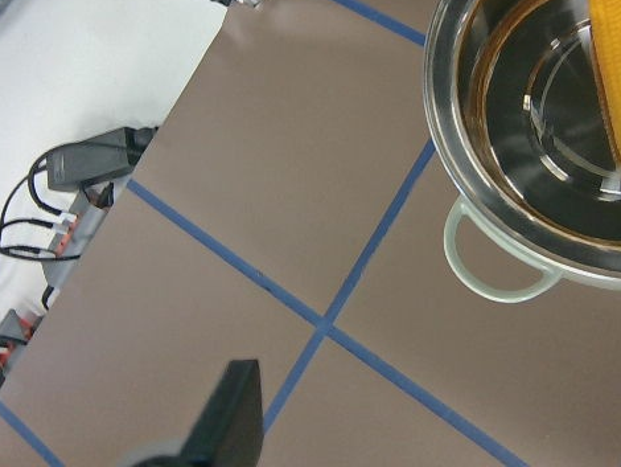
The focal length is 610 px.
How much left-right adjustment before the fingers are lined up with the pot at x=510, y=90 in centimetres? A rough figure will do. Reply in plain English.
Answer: That's 7 cm to the right.
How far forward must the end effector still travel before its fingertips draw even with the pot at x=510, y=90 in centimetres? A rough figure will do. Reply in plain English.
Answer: About 28 cm along the axis.
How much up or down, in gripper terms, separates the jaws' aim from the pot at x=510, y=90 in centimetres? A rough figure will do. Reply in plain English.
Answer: Just 7 cm up.
